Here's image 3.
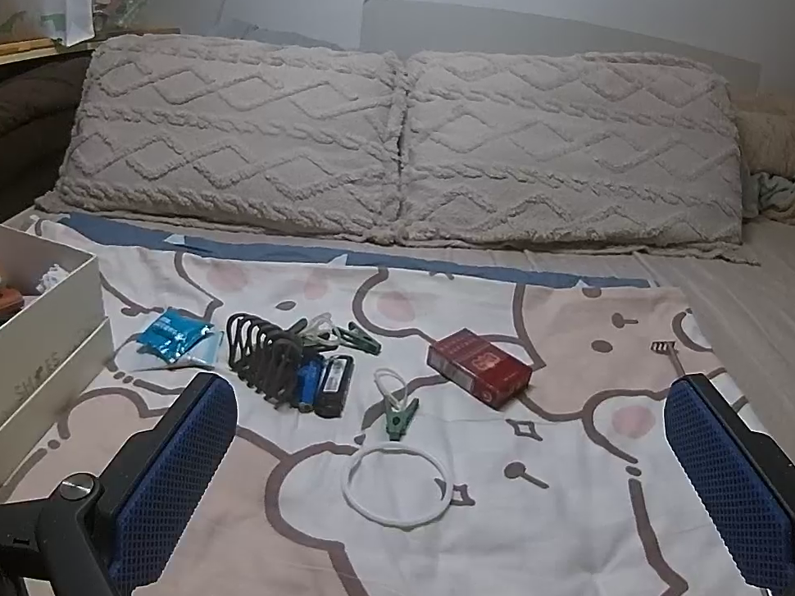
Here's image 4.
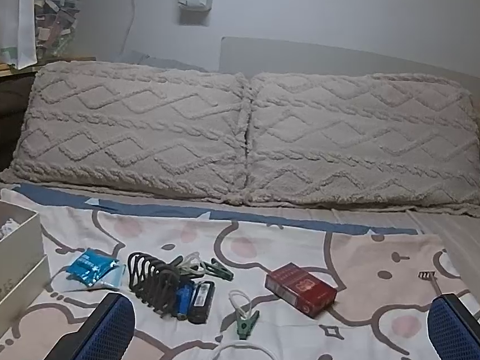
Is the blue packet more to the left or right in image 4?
left
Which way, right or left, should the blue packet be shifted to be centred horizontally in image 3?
right
